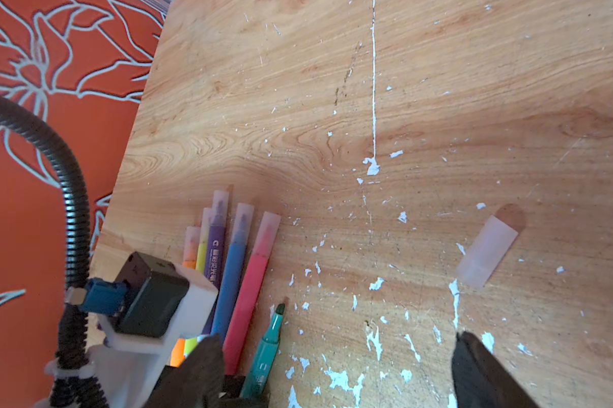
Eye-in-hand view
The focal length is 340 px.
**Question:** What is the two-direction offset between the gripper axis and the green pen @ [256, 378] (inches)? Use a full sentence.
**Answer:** Aligning the claw with the green pen @ [256, 378] in the gripper's own frame takes 2.3 inches left and 6.6 inches down.

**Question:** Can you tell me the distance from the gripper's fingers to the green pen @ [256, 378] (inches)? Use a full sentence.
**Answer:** The distance separating the green pen @ [256, 378] from the fingertips is 8.0 inches.

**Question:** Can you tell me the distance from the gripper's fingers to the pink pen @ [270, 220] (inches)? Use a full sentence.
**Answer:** The distance separating the pink pen @ [270, 220] from the fingertips is 8.3 inches.

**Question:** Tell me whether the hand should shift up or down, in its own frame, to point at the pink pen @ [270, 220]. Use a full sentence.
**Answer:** For pointing at the pink pen @ [270, 220], the required vertical shift in the tool frame is down.

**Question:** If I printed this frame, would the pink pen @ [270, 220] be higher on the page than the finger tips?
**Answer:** Yes.

